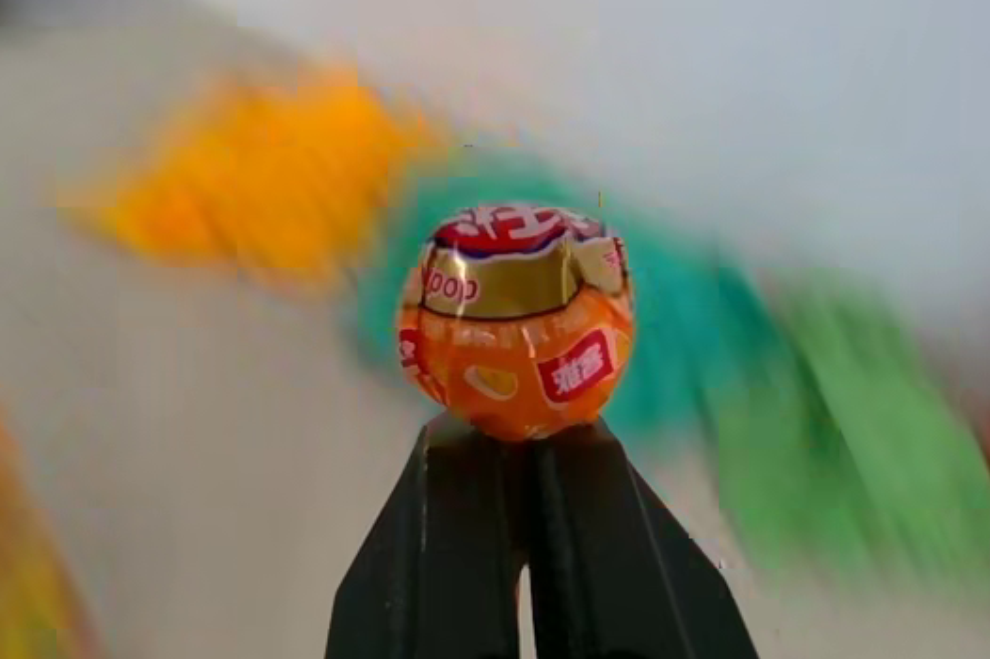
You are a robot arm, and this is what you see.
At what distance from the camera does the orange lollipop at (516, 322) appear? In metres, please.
0.071 meters
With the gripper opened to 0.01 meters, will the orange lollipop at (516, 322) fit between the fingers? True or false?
false
